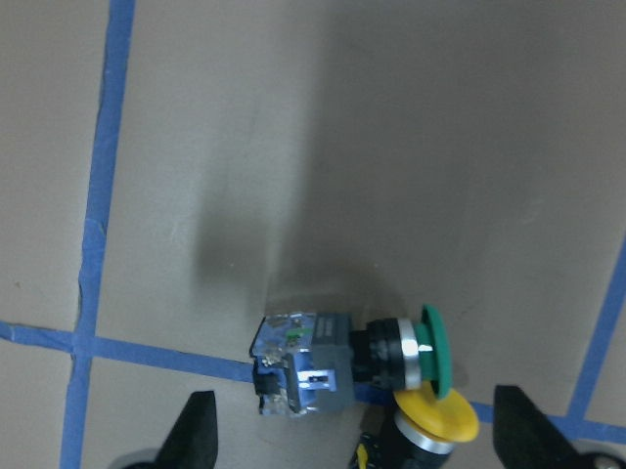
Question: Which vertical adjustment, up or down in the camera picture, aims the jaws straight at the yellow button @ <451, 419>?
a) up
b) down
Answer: b)

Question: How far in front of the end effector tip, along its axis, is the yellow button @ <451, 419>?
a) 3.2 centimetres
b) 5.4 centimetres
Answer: a)

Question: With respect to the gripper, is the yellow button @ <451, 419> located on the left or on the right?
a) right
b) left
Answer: a)

